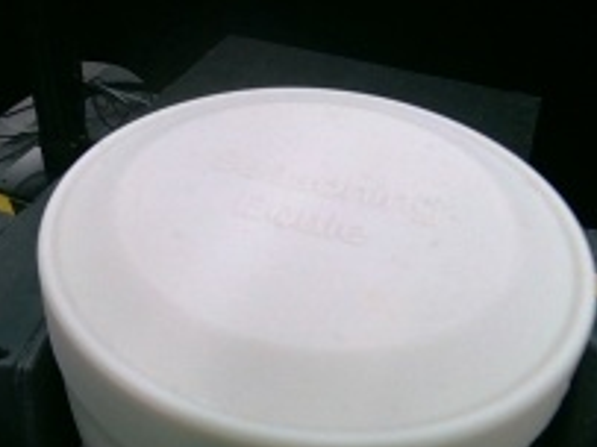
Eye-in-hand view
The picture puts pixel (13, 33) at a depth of 1173 millimeters.
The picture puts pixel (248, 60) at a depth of 424 millimeters.
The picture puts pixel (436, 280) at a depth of 69 millimeters.
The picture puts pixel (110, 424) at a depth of 60 millimeters.
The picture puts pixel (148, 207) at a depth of 73 millimeters.
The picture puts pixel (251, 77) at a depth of 403 millimeters.
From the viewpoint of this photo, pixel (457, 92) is 411 millimeters away.
